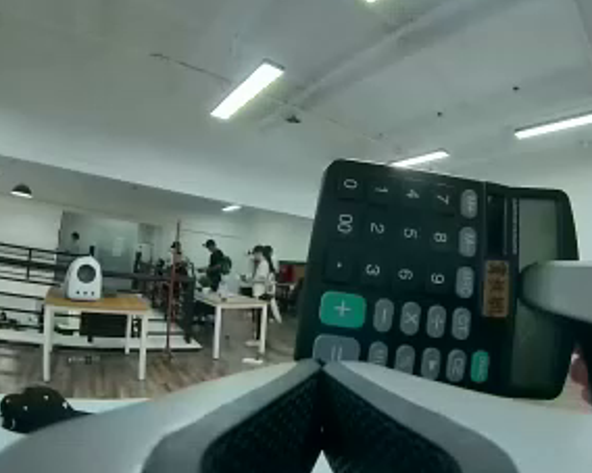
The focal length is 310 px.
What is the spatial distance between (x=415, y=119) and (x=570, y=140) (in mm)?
2324

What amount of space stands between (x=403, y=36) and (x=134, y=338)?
474.2 cm

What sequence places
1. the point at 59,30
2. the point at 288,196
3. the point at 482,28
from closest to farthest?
the point at 482,28, the point at 59,30, the point at 288,196

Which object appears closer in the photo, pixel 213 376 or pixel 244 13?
pixel 244 13

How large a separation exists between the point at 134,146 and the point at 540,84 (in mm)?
5026

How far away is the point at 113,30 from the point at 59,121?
4.233ft

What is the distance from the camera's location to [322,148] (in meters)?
5.258

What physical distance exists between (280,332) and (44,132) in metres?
4.800

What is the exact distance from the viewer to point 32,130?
119.78 inches

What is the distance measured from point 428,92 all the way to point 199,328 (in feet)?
16.946

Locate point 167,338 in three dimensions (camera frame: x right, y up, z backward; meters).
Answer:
(-1.497, -1.201, -3.513)

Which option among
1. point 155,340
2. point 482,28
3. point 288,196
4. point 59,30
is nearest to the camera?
point 482,28

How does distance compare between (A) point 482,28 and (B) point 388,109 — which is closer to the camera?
(A) point 482,28

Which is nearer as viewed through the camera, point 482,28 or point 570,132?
point 482,28

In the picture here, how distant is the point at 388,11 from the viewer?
7.767 feet

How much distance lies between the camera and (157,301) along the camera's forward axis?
20.530 ft

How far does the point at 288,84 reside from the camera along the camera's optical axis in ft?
12.212

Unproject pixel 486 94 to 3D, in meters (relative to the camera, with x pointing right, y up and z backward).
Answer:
(2.274, 1.684, -3.137)

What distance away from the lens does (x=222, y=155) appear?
4497 mm

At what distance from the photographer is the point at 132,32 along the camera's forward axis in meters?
2.912

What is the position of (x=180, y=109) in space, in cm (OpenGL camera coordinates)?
(-165.8, 177.1, -412.0)

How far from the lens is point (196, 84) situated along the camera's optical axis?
385.8cm

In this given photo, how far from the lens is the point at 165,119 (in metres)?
4.010
